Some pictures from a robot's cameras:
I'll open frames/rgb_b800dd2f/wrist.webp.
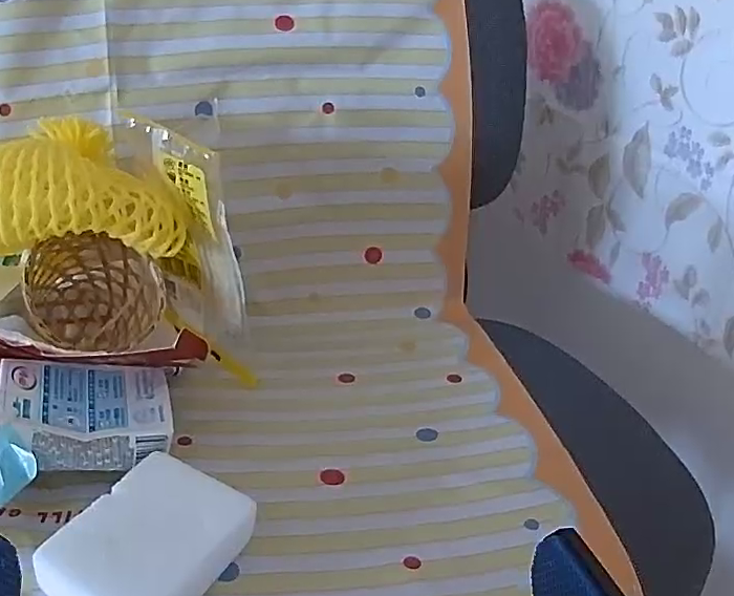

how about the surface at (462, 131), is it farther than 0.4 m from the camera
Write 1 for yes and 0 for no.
1

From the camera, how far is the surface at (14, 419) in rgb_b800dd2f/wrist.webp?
0.314 m.

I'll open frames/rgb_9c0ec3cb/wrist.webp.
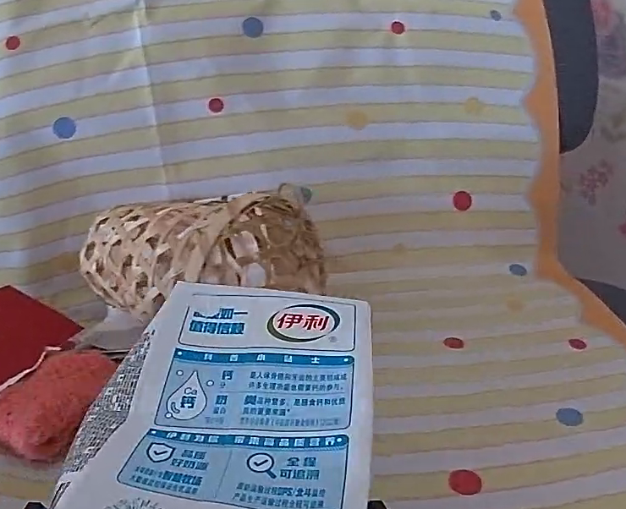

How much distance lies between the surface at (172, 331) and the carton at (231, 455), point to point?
0.049 m.

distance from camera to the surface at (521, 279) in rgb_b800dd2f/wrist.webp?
0.922 m.

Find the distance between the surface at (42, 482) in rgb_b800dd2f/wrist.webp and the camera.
0.339 m.

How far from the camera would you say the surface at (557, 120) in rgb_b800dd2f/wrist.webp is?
0.798 m.

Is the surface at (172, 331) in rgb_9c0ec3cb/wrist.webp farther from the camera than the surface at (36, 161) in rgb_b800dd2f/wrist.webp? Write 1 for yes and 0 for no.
0

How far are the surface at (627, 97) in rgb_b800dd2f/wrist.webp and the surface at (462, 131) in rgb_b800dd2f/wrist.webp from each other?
0.287 m.

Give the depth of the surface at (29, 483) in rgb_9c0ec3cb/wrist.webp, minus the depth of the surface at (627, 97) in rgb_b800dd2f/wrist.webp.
-0.512 m.

